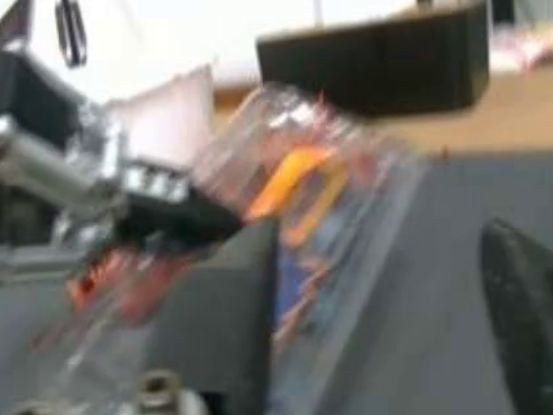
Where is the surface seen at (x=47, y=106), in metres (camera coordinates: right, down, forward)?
(-0.099, -0.033, 0.286)

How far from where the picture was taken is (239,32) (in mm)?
931

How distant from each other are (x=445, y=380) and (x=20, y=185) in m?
0.19

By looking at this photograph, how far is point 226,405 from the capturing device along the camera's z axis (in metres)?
0.08

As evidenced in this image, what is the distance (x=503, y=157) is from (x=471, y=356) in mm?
232

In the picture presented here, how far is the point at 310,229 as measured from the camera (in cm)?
31.4

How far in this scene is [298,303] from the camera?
290mm

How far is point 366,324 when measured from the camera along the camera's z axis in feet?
1.11

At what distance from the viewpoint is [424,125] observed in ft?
2.03

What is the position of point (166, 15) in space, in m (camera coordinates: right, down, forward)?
(-0.164, -0.219, 0.992)

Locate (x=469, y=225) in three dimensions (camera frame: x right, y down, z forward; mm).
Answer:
(126, 9, 402)

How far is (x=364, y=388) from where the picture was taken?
294mm

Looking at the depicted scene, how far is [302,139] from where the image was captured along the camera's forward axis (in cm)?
36.2

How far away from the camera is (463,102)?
0.61m
